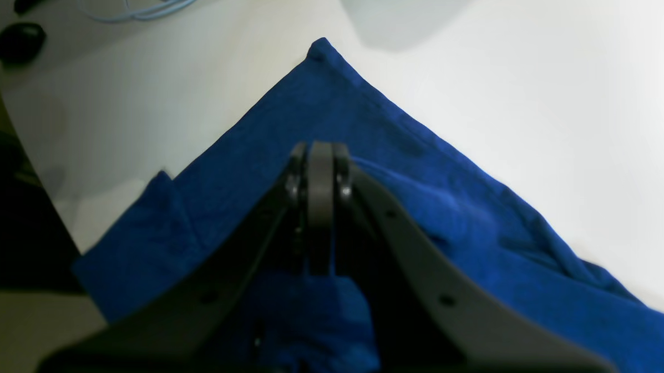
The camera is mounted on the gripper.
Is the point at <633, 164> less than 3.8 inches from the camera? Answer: no
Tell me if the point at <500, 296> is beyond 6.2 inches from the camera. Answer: yes
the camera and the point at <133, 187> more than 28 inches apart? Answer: no
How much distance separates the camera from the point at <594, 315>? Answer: 8.0 inches
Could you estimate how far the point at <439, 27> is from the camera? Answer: 11.2 inches
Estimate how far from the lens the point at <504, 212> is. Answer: 9.1 inches
